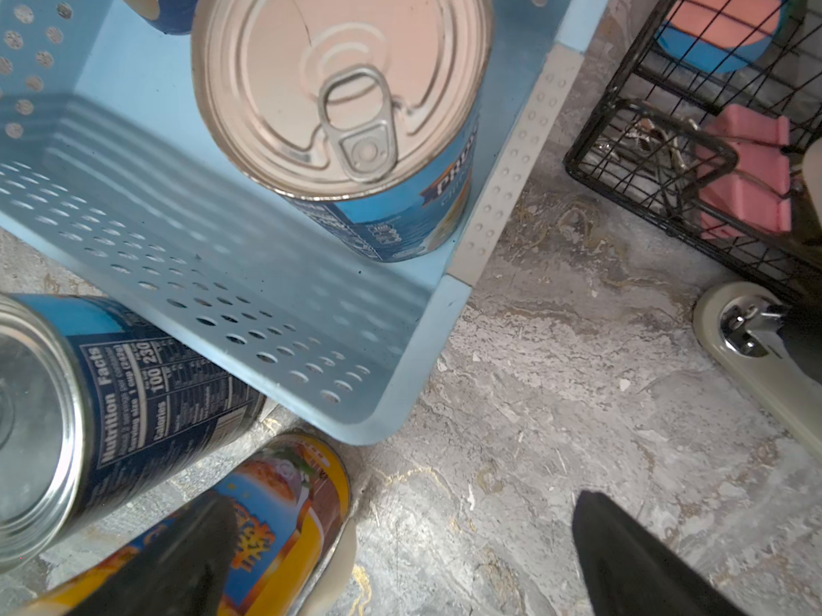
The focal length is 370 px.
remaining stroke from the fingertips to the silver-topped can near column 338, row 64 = 6.2 centimetres.
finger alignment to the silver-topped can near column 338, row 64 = 2.2 centimetres left; 9.7 centimetres up.
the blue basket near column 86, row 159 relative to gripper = 21.2 centimetres left; 5.6 centimetres up; 19.0 centimetres forward.
